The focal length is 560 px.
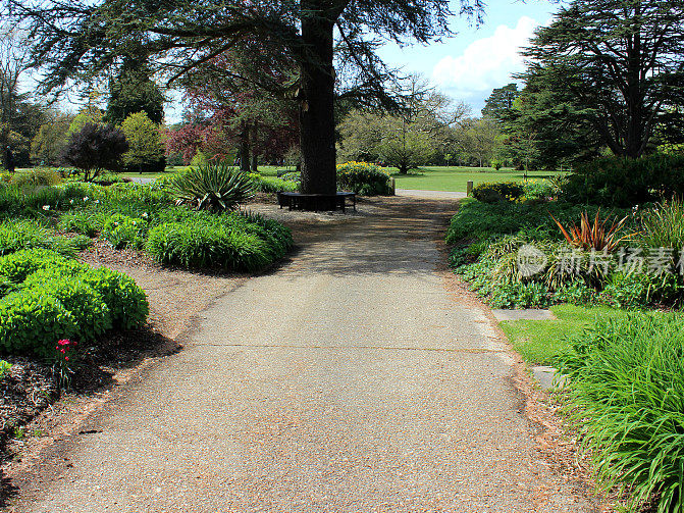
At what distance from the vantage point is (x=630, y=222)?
8738 mm

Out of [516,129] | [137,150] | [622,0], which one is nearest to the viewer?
[622,0]

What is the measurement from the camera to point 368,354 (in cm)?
529

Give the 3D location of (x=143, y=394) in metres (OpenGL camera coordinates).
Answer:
(-1.56, -1.08, -4.34)

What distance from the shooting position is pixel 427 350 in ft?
17.8

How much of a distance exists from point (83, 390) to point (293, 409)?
169cm

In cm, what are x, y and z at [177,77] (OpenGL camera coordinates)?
(-429, 468, -1451)

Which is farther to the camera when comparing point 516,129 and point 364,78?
point 516,129

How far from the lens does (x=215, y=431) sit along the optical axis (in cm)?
374

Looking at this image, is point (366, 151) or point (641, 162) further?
point (366, 151)

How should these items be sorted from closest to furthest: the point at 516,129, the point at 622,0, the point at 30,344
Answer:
the point at 30,344 < the point at 622,0 < the point at 516,129

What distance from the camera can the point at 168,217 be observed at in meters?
9.95

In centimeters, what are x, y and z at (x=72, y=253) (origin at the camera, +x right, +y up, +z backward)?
(-399, 5, -820)

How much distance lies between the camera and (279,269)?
362 inches

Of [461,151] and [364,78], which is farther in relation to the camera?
[461,151]

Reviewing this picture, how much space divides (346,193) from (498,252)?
32.4 feet

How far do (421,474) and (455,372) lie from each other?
5.54 feet

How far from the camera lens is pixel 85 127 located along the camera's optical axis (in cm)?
2740

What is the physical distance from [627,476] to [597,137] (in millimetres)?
28631

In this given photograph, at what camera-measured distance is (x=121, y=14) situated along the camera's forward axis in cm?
1071

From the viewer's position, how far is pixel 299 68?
14.5 metres

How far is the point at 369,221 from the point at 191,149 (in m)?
21.3

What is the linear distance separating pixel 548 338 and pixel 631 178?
7722 millimetres
